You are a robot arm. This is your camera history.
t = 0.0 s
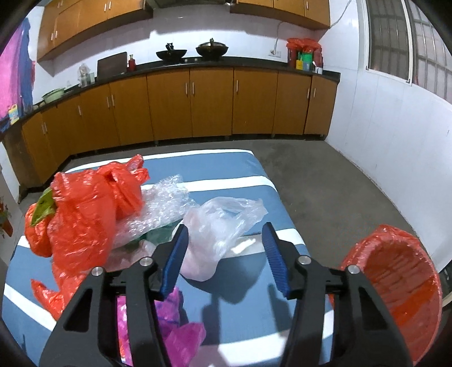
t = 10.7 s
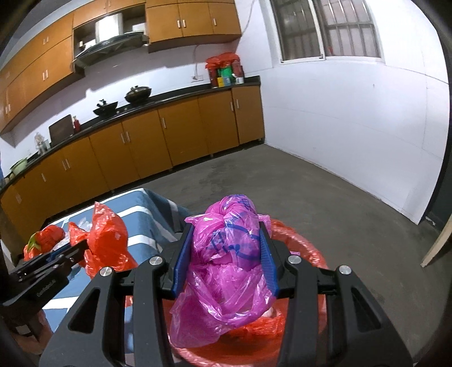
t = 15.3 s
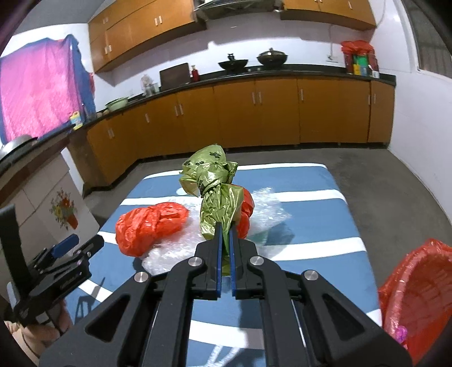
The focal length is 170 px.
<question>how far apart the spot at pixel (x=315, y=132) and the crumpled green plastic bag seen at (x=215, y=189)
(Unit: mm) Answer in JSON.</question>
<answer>{"estimate_mm": 1644}</answer>
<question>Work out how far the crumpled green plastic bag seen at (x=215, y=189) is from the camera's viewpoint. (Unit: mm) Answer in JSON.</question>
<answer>{"estimate_mm": 145}</answer>
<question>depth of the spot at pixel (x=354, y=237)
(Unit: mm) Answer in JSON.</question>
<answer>{"estimate_mm": 219}</answer>
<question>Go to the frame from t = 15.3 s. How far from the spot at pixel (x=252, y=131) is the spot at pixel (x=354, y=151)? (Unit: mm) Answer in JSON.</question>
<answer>{"estimate_mm": 1074}</answer>
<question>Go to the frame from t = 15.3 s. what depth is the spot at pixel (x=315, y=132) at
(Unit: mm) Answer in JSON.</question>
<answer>{"estimate_mm": 1454}</answer>
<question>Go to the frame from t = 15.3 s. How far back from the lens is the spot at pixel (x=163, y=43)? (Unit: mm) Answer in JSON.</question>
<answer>{"estimate_mm": 1583}</answer>
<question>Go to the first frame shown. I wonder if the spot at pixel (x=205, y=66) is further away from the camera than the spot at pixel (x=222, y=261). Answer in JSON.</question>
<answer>{"estimate": true}</answer>
